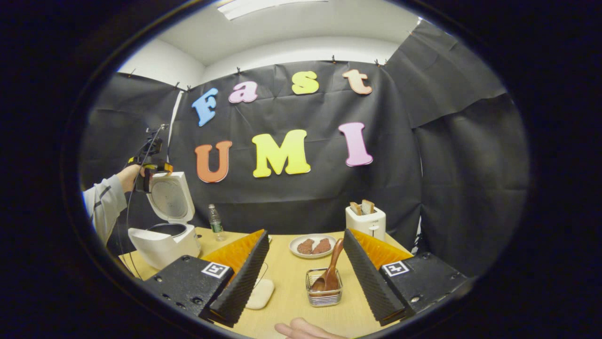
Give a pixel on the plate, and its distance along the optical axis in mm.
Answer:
(312, 246), 603 mm

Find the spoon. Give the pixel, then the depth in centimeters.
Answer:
(329, 273), 27.8 centimeters

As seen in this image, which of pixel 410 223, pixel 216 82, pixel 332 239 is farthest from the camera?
pixel 216 82

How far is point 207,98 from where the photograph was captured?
0.898 metres

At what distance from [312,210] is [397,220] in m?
0.580

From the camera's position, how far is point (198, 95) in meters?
0.876

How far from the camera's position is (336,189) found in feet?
2.868

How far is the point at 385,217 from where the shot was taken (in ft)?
1.543

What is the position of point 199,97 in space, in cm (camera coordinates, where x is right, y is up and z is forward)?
(-85.9, 70.2, 87.8)

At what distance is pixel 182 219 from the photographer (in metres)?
0.492

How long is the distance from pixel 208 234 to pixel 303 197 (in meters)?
0.673

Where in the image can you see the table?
(291, 310)

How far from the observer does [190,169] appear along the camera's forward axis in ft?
2.894

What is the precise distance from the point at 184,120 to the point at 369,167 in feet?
4.699

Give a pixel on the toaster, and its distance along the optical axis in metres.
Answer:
(365, 223), 0.473 metres

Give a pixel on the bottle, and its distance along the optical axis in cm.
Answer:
(216, 225), 64.6 cm

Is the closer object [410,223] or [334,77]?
[410,223]

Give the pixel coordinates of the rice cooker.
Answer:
(163,244)

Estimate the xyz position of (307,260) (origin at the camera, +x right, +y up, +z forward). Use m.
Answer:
(0.018, -0.379, 0.487)

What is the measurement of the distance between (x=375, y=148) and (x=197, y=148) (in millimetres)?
1218

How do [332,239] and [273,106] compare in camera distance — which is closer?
[332,239]

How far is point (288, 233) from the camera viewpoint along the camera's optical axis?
35.53 inches

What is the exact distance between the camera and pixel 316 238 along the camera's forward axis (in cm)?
67.5
